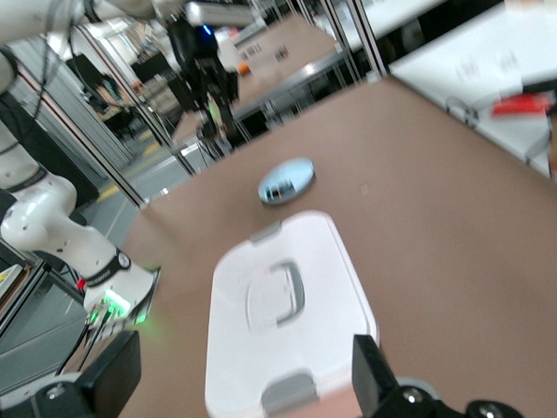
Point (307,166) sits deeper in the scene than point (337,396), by 67.0 cm.
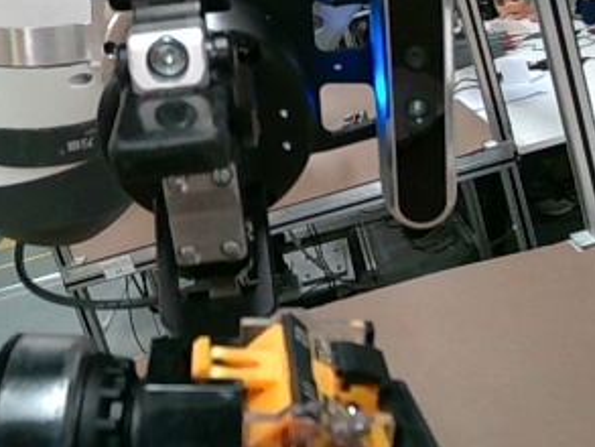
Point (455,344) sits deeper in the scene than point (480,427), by 18.9 cm.
